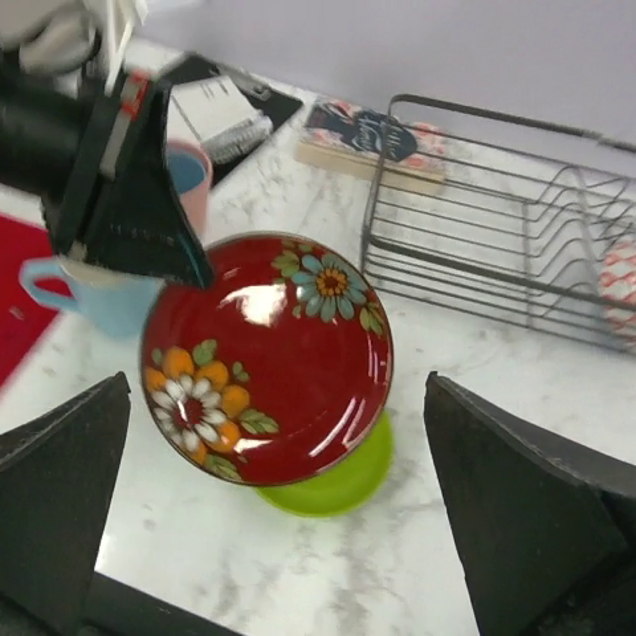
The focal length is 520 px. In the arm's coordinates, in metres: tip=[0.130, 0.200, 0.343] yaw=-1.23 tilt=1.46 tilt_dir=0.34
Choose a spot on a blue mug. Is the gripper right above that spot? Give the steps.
Blue mug: pixel (106, 294)
Spot straight below the gripper: (252, 570)
Error right in the picture ≈ -0.132 m
Error up in the picture ≈ 0.200 m
Picture right, in the arm's axes = (cos(yaw), sin(yaw)) = (cos(-1.23), sin(-1.23)) = (0.334, -0.942)
Picture up, in the arm's axes = (-sin(yaw), cos(yaw)) = (0.942, 0.334)
Move = error right × picture right + error up × picture up = -0.132 × (0.334, -0.942) + 0.200 × (0.942, 0.334) = (0.144, 0.191) m
Goal = tip + move = (0.130, 0.200) + (0.144, 0.191) = (0.274, 0.391) m
Length of the move = √(0.144² + 0.191²) = 0.239 m
Lined up (within 0.02 m)? 0.239 ≥ 0.02, so no
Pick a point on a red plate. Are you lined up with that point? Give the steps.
Red plate: pixel (273, 359)
Spot straight below the gripper: (252, 570)
Error right in the picture ≈ 0.008 m
Error up in the picture ≈ 0.101 m
Picture right, in the arm's axes = (cos(yaw), sin(yaw)) = (cos(-1.23), sin(-1.23)) = (0.334, -0.942)
Picture up, in the arm's axes = (-sin(yaw), cos(yaw)) = (0.942, 0.334)
Move = error right × picture right + error up × picture up = 0.008 × (0.334, -0.942) + 0.101 × (0.942, 0.334) = (0.098, 0.026) m
Goal = tip + move = (0.130, 0.200) + (0.098, 0.026) = (0.228, 0.226) m
Length of the move = √(0.098² + 0.026²) = 0.101 m
Lined up (within 0.02 m)? 0.101 ≥ 0.02, so no
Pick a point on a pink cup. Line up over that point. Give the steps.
Pink cup: pixel (194, 170)
Spot straight below the gripper: (252, 570)
Error right in the picture ≈ -0.071 m
Error up in the picture ≈ 0.349 m
Picture right, in the arm's axes = (cos(yaw), sin(yaw)) = (cos(-1.23), sin(-1.23)) = (0.334, -0.942)
Picture up, in the arm's axes = (-sin(yaw), cos(yaw)) = (0.942, 0.334)
Move = error right × picture right + error up × picture up = -0.071 × (0.334, -0.942) + 0.349 × (0.942, 0.334) = (0.305, 0.183) m
Goal = tip + move = (0.130, 0.200) + (0.305, 0.183) = (0.435, 0.383) m
Length of the move = √(0.305² + 0.183²) = 0.356 m
Lined up before moving (within 0.02 m)? 0.356 ≥ 0.02, so no
